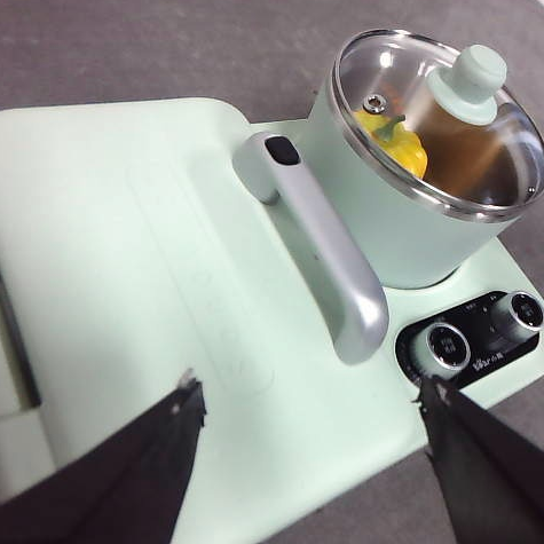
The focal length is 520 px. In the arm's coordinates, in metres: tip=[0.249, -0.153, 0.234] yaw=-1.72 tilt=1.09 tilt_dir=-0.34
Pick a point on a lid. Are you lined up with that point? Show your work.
Lid: pixel (426, 148)
Where the gripper would land if it went straight down: (218, 527)
Gap right in the picture ≈ 0.122 m
Gap up in the picture ≈ 0.264 m
Picture right, in the arm's axes = (cos(yaw), sin(yaw)) = (cos(-1.72), sin(-1.72)) = (-0.149, -0.989)
Picture up, in the arm's axes = (-sin(yaw), cos(yaw)) = (0.989, -0.149)
Move = gap right × picture right + gap up × picture up = 0.122 × (-0.149, -0.989) + 0.264 × (0.989, -0.149) = (0.243, -0.160) m
Goal = tip + move = (0.249, -0.153) + (0.243, -0.160) = (0.492, -0.313) m
Distance to move = √(0.243² + (-0.160)²) = 0.291 m
Lined up (within 0.02 m)? 0.291 ≥ 0.02, so no
